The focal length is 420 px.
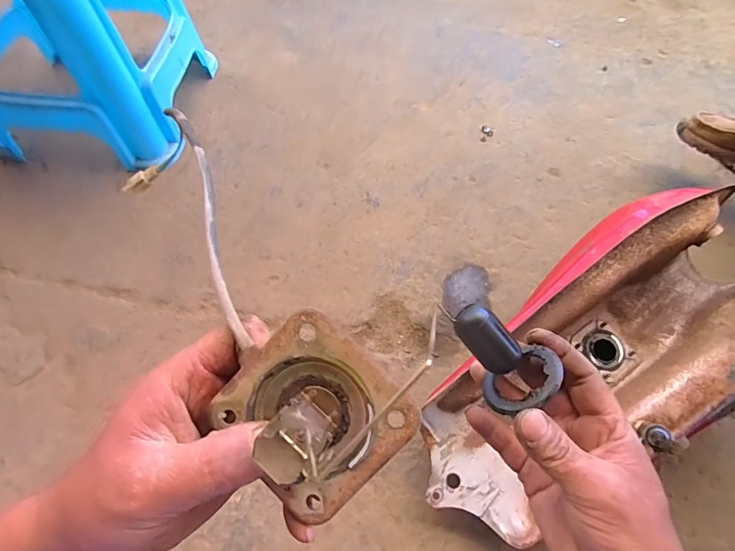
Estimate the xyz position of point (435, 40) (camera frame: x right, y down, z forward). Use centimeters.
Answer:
(18.3, -62.7, 113.3)

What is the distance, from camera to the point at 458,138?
0.944 meters

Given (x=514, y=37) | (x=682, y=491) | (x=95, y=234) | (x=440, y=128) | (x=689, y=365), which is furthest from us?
(x=514, y=37)

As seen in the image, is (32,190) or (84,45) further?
(32,190)

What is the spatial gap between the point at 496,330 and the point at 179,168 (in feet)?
2.715

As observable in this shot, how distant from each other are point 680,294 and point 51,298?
1.043 meters

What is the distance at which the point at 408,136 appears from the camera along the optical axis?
952mm

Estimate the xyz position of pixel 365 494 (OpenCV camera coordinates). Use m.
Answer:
(-0.002, 0.311, 0.594)

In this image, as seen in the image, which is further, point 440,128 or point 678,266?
point 440,128

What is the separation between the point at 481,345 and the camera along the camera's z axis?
0.262 metres

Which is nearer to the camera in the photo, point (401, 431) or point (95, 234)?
point (401, 431)

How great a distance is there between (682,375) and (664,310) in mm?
159

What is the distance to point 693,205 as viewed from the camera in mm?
559

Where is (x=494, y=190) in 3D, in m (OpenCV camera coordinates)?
(0.264, -0.175, 0.871)

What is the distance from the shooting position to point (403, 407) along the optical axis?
0.185 m

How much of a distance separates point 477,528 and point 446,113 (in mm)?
835

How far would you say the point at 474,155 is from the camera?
0.917 metres

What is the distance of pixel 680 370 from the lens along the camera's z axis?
1.723 feet

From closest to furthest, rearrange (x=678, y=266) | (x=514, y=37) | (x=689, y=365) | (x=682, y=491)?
(x=689, y=365) < (x=682, y=491) < (x=678, y=266) < (x=514, y=37)

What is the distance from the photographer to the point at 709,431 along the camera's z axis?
64.9cm

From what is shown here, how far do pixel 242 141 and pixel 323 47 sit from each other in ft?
1.244

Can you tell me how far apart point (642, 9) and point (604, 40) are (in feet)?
0.732

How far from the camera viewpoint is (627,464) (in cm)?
24.9
